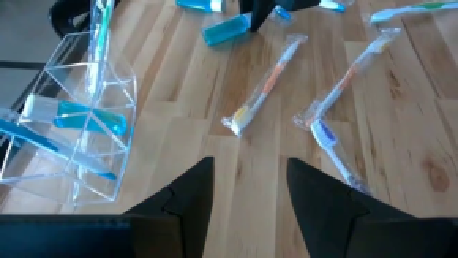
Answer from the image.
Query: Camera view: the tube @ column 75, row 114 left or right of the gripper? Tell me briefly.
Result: I'd say left.
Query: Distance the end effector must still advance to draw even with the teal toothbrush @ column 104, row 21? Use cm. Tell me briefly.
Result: 18.2cm more.
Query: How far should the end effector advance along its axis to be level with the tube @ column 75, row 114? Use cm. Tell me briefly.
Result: 12.3cm ahead.
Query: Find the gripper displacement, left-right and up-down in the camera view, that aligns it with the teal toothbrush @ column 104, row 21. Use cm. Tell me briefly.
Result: Adjust 15.0cm left and 8.2cm up.
